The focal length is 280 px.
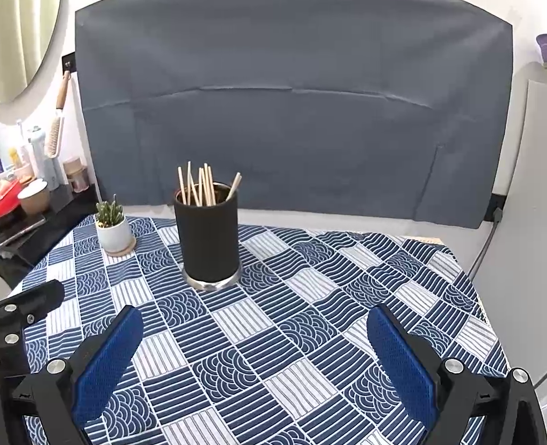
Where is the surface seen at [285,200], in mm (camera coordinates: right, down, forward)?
(32, -55, 714)

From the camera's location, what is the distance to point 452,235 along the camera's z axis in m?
0.712

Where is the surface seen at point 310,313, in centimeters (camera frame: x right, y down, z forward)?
(6.3, 15.0, 44.5)

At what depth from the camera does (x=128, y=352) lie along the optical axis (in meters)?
0.090

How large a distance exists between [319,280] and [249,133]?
1.199 feet

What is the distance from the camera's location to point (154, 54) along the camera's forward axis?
1.771 feet

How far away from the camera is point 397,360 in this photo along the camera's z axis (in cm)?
8.5

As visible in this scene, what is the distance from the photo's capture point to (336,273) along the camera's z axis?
0.537 metres

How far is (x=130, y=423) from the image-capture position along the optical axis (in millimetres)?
250

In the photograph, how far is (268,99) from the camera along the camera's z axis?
58.7 centimetres

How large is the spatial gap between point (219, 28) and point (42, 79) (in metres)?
0.599

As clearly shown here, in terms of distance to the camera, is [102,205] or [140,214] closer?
[102,205]

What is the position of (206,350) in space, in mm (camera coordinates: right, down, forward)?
(-96, 190, 372)

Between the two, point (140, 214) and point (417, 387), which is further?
point (140, 214)

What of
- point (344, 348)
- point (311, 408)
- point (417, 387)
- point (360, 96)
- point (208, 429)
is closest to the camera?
point (417, 387)

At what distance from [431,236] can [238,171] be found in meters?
0.575

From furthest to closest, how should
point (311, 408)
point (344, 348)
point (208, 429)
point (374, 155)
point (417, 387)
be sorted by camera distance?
point (374, 155)
point (344, 348)
point (311, 408)
point (208, 429)
point (417, 387)

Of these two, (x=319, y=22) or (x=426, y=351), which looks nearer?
(x=426, y=351)

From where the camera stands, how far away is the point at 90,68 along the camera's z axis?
1.817 ft

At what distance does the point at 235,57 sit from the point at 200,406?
2.148ft

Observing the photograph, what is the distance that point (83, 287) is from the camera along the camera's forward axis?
0.455m

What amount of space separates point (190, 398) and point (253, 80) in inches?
24.16

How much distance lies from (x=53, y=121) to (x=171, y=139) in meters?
0.357
